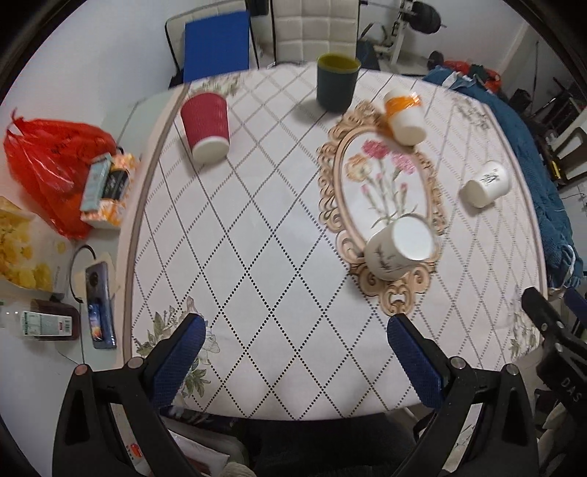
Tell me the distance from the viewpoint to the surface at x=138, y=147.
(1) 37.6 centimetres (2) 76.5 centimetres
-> 1
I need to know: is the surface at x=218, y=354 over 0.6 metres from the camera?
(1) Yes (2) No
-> 2
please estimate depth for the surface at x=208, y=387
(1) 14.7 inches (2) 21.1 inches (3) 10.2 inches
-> 3
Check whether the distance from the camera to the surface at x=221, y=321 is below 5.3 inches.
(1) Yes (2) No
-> 2
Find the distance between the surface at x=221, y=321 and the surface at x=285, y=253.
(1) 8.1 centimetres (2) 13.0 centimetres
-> 2
